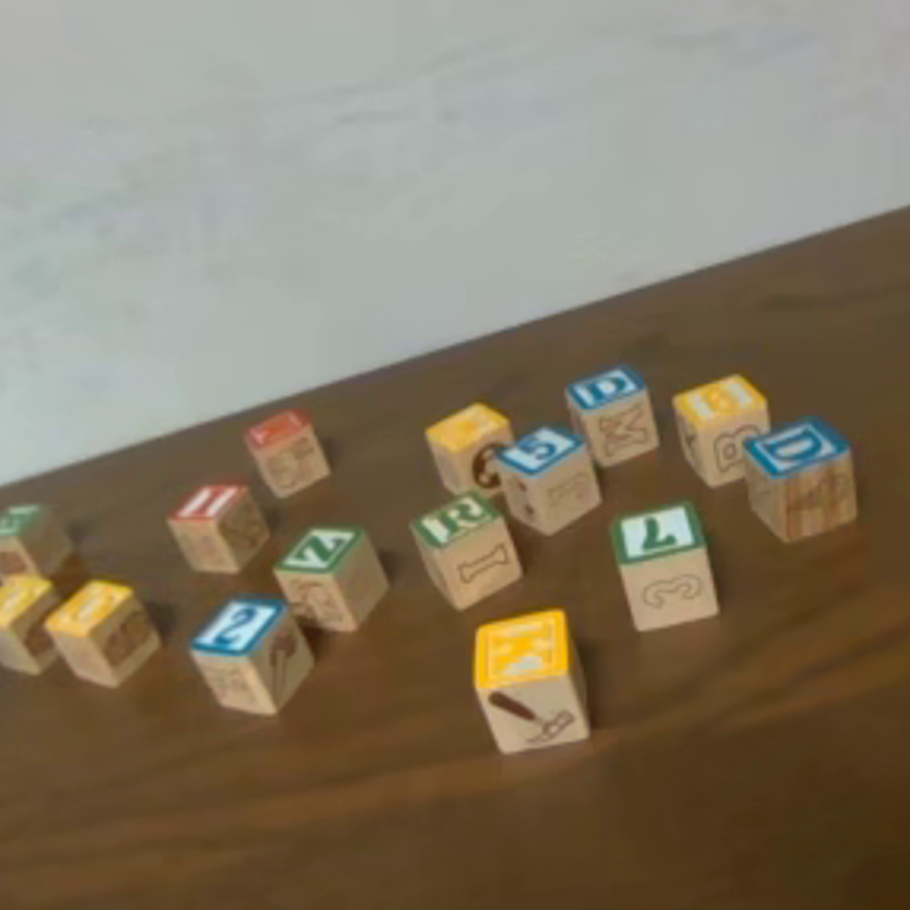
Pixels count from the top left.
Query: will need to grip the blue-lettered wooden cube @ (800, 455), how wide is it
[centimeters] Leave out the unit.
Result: 3.8
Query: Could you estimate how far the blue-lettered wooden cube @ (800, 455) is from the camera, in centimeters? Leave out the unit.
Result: 37.1
